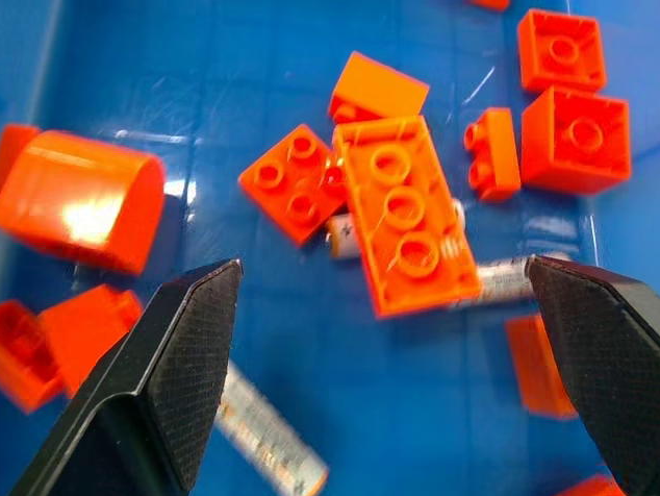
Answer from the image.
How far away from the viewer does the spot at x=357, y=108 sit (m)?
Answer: Approx. 0.148 m
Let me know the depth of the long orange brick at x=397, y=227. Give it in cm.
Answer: Approx. 11.9 cm
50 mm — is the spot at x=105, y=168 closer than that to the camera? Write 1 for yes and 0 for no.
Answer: 0
